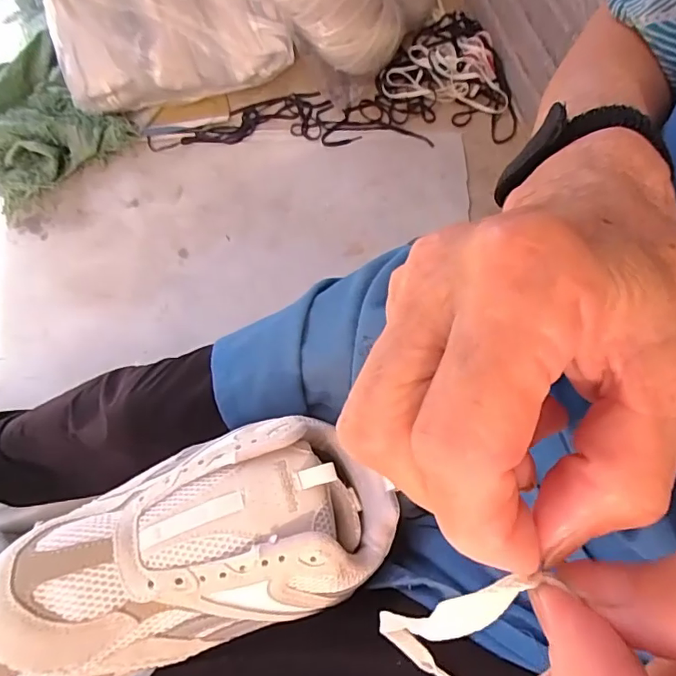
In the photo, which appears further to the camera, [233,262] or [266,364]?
[233,262]

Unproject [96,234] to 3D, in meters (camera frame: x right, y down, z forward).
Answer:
(-0.415, -0.182, 0.897)

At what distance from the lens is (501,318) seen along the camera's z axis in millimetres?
94

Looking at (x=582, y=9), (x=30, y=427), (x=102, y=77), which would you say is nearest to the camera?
(x=30, y=427)

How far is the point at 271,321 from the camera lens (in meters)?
0.401

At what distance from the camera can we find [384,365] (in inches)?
4.33

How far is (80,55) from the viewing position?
0.909m

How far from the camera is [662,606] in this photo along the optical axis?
9.7 cm

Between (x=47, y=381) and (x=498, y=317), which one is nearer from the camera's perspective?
(x=498, y=317)

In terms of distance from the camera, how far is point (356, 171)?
35.15 inches

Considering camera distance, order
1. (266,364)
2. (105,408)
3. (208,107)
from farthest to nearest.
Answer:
(208,107)
(105,408)
(266,364)

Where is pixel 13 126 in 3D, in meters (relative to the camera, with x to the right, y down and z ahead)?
(-0.575, -0.380, 0.923)

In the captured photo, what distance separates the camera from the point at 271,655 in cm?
29.7

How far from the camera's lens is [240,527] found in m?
0.287

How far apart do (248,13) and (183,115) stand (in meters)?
0.234

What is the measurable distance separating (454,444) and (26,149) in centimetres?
104.6

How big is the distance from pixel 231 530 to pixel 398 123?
83.2 cm

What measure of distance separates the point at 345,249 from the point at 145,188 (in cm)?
39.4

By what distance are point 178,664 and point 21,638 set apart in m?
0.085

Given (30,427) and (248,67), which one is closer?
(30,427)

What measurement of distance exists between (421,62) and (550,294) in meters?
1.037

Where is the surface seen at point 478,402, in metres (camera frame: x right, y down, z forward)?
(0.026, 0.012, 0.092)

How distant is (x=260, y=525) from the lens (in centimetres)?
28.8
